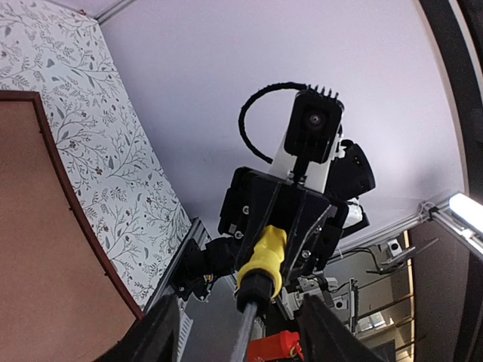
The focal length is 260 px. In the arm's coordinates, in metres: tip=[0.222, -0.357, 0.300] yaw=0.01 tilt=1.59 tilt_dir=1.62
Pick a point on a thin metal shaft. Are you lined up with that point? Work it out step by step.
Thin metal shaft: at (245, 328)
Going straight down, the gripper lands at: (240, 307)
Error right in the picture ≈ -0.010 m
Error up in the picture ≈ -0.019 m
Picture right, in the arm's axes = (cos(yaw), sin(yaw)) = (cos(0.01), sin(0.01)) = (1.000, 0.010)
Picture up, in the arm's axes = (-sin(yaw), cos(yaw)) = (-0.010, 1.000)
Move = error right · picture right + error up · picture up = -0.010 · (1.000, 0.010) + (-0.019) · (-0.010, 1.000) = (-0.010, -0.019) m
Target = tip + move = (0.222, -0.357) + (-0.010, -0.019) = (0.212, -0.376) m
Distance to move = √((-0.010)² + (-0.019)²) = 0.021 m
Lined up (within 0.02 m)? 0.021 ≥ 0.02, so no
